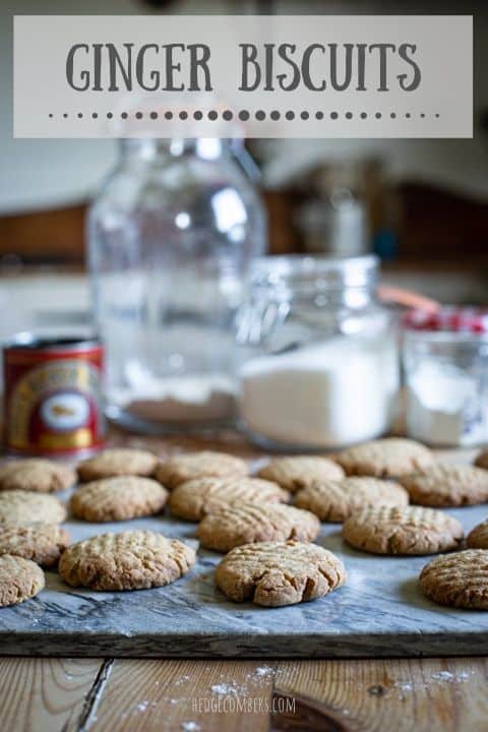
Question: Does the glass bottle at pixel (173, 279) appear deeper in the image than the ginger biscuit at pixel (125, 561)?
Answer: Yep

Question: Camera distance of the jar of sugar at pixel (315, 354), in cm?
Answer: 99 cm

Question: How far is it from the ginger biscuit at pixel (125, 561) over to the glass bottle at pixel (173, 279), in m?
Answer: 0.40 m

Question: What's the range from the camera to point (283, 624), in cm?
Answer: 71 cm

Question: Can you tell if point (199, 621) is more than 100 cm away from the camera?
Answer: Nope

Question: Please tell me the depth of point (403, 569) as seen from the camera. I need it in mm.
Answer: 777 mm

